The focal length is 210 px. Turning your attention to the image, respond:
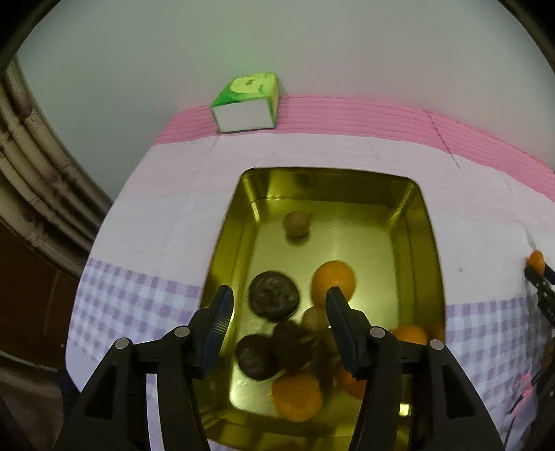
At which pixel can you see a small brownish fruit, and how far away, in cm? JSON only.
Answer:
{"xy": [296, 223], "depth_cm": 19.3}

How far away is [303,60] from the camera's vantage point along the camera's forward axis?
11.59 inches

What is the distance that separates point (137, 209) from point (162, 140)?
0.179m

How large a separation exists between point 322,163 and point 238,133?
6.09 inches

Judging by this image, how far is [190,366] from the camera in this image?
0.062 m

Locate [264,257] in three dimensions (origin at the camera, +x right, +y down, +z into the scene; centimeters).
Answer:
(-1.3, 2.2, 20.0)

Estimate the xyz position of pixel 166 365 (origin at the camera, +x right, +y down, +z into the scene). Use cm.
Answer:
(-3.8, 4.4, 5.5)

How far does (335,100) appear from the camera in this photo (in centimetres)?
34.3

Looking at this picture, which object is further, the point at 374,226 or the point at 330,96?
the point at 330,96

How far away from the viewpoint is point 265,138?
29.9 cm

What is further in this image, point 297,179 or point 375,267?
point 297,179

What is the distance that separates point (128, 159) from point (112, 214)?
17.96 inches

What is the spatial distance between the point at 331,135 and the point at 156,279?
30.1cm

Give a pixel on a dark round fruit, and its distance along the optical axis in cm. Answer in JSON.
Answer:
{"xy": [274, 295], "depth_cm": 15.9}

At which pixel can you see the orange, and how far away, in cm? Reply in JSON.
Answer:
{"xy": [334, 281], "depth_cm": 14.9}

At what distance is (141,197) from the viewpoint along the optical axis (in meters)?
0.273

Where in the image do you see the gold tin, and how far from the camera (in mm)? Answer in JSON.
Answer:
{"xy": [434, 249], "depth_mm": 135}

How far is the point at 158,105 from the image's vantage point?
39.8 centimetres

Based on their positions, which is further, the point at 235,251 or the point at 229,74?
the point at 229,74

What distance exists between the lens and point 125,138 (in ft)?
1.601

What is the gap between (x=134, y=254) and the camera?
0.222m
